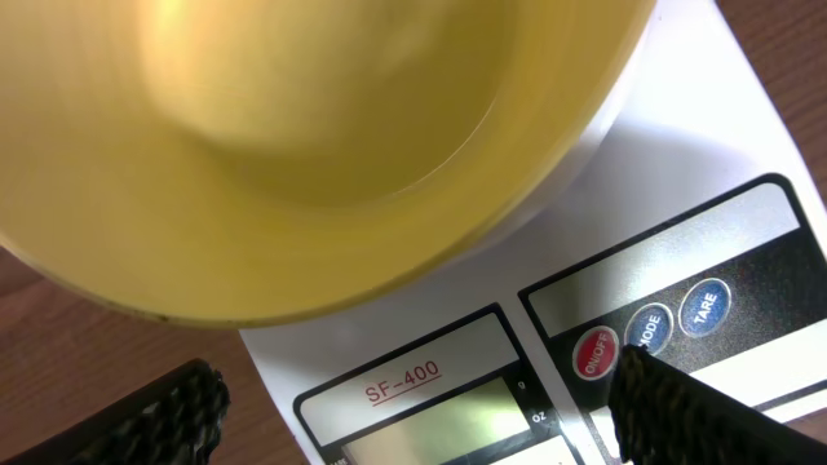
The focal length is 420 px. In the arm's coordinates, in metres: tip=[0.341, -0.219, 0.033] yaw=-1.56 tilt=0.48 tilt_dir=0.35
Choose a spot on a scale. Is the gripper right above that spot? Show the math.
Scale: pixel (452, 373)
Spot straight below the gripper: (427, 354)
Gap right in the image ~ 0.007 m
Gap up in the image ~ -0.005 m
Image right, in the arm's axes = (cos(yaw), sin(yaw)) = (cos(-1.56), sin(-1.56)) = (0.011, -1.000)
Image up, in the arm's axes = (-sin(yaw), cos(yaw)) = (1.000, 0.011)
Move = gap right * image right + gap up * image up = 0.007 * (0.011, -1.000) + (-0.005) * (1.000, 0.011) = (-0.005, -0.007) m
New position = tip + move = (0.341, -0.219) + (-0.005, -0.007) = (0.336, -0.226) m
Length of the move = sqrt((-0.005)**2 + (-0.007)**2) = 0.009 m
Lined up (within 0.02 m)? 0.009 < 0.02, so yes
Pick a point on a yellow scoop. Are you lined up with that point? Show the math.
Yellow scoop: pixel (268, 149)
Spot straight below the gripper: (427, 354)
Gap right in the image ~ -0.034 m
Gap up in the image ~ 0.053 m
Image right, in the arm's axes = (cos(yaw), sin(yaw)) = (cos(-1.56), sin(-1.56)) = (0.011, -1.000)
Image up, in the arm's axes = (-sin(yaw), cos(yaw)) = (1.000, 0.011)
Move = gap right * image right + gap up * image up = -0.034 * (0.011, -1.000) + 0.053 * (1.000, 0.011) = (0.053, 0.035) m
New position = tip + move = (0.341, -0.219) + (0.053, 0.035) = (0.394, -0.184) m
Length of the move = sqrt(0.053**2 + 0.035**2) = 0.064 m
Lined up (within 0.02 m)? 0.064 >= 0.02, so no
